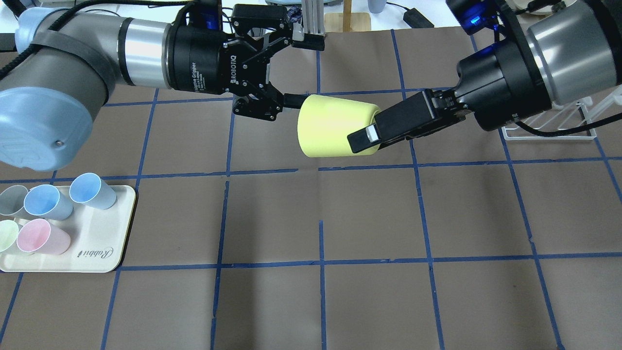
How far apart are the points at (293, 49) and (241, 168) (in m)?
0.425
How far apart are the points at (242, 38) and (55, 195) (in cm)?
74.8
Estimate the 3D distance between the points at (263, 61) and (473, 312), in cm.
66.9
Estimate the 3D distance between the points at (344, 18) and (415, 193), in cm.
65.6
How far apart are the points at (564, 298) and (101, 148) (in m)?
1.200
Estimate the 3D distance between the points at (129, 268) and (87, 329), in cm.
14.7
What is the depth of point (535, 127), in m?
0.891
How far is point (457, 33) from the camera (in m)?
1.047
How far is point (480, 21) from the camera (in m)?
0.321
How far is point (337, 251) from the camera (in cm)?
79.5
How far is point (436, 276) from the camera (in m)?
0.761
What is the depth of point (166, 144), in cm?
94.3
